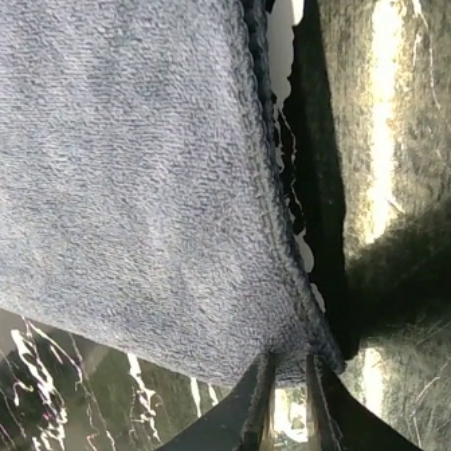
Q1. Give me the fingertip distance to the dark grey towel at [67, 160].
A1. Roughly 8.9 cm

